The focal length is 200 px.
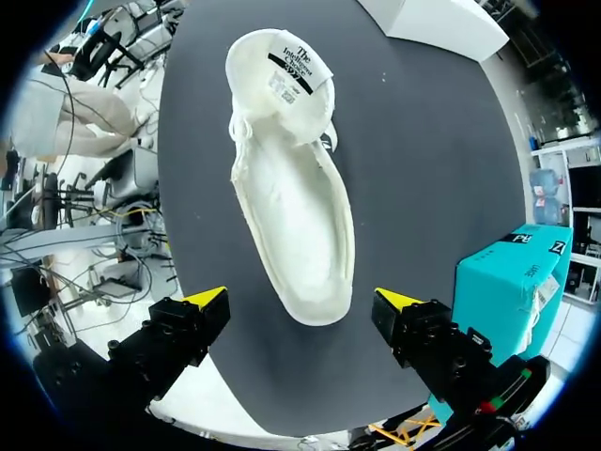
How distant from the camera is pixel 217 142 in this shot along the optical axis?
0.742 feet

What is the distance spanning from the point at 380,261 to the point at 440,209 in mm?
117

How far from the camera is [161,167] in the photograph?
0.228 meters

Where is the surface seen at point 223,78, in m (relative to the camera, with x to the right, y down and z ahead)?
(-0.115, -0.211, 0.221)

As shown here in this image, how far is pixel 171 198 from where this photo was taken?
23.1 centimetres

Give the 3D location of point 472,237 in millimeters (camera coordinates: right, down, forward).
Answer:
(276, 25, 232)

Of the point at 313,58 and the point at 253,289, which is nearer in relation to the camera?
the point at 313,58

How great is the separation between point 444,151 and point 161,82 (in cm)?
174.6

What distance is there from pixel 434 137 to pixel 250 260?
0.308m

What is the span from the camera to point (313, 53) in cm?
7.0

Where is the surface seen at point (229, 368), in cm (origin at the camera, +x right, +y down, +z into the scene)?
(-11.9, 24.2, 24.6)

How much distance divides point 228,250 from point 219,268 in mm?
28

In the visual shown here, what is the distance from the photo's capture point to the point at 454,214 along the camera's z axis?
0.755 ft

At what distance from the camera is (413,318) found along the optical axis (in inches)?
2.57

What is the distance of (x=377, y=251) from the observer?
0.233m

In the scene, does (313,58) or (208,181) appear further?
(208,181)

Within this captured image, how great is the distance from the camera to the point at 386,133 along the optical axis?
0.225 meters

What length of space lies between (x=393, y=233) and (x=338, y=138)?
136mm

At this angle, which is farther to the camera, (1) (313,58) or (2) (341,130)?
(2) (341,130)

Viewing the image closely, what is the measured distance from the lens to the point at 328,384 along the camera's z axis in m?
0.246

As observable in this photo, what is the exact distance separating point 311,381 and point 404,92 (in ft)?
1.542
